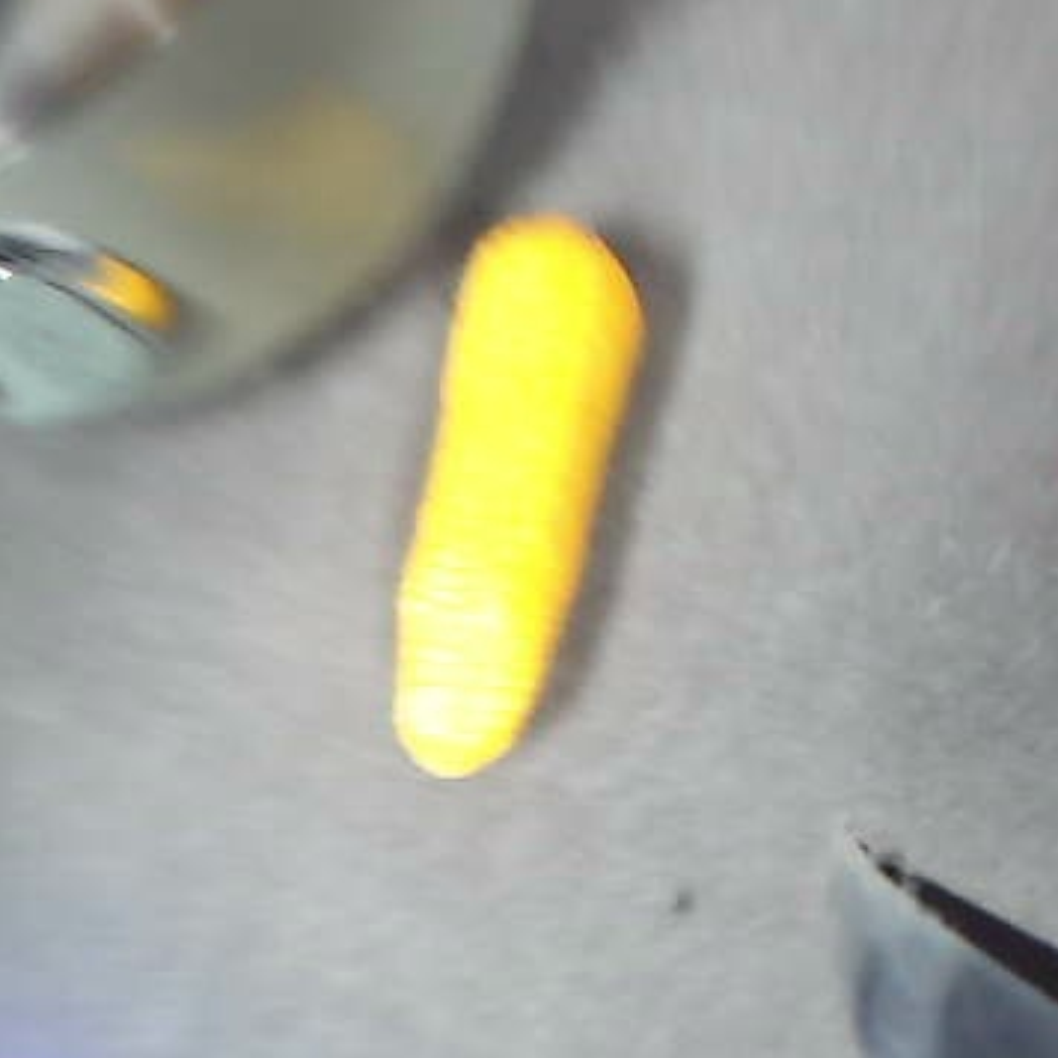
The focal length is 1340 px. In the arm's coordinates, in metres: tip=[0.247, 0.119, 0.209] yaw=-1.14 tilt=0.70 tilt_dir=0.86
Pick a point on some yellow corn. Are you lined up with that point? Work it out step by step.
Yellow corn: pixel (551, 331)
Going straight down, the gripper lands at: (656, 923)
Error right in the picture ≈ -0.013 m
Error up in the picture ≈ 0.132 m
Picture right, in the arm's axes = (cos(yaw), sin(yaw)) = (cos(-1.14), sin(-1.14)) = (0.418, -0.909)
Picture up, in the arm's axes = (-sin(yaw), cos(yaw)) = (0.909, 0.418)
Move = error right × picture right + error up × picture up = -0.013 × (0.418, -0.909) + 0.132 × (0.909, 0.418) = (0.115, 0.067) m
Goal = tip + move = (0.247, 0.119) + (0.115, 0.067) = (0.362, 0.186) m
Distance to move = √(0.115² + 0.067²) = 0.133 m
Lined up (within 0.02 m)? 0.133 ≥ 0.02, so no
